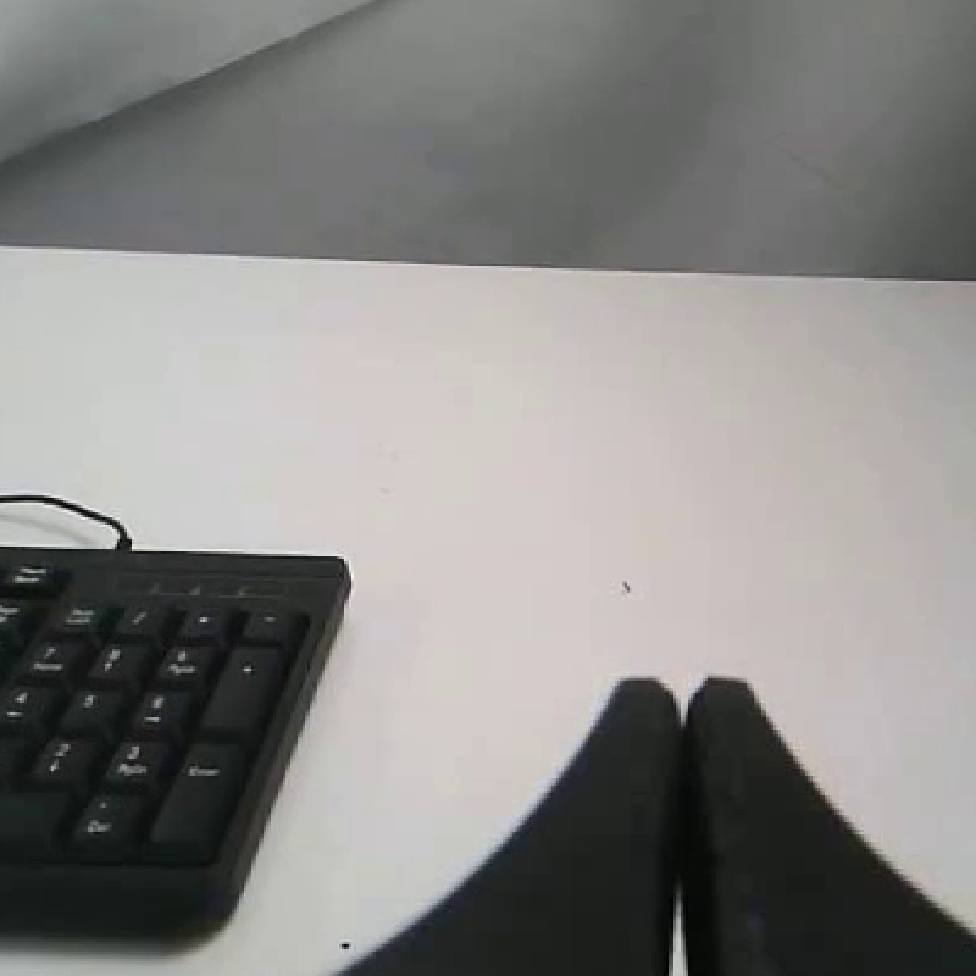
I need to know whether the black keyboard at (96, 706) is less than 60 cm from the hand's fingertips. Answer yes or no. Yes
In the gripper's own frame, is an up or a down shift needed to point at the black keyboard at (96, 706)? Down
